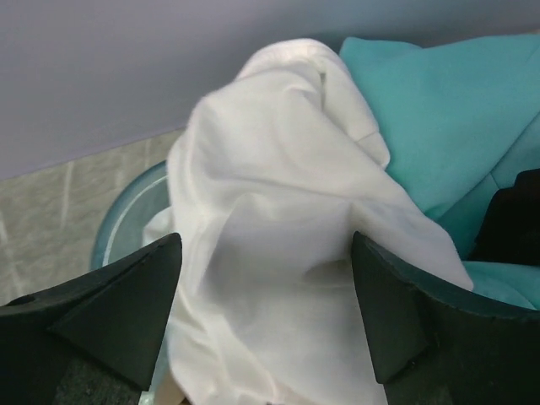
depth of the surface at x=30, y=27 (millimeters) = 145
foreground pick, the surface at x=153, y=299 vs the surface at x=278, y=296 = surface at x=153, y=299
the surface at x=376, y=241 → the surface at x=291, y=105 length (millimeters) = 76
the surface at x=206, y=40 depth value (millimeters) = 179
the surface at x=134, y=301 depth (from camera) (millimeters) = 100
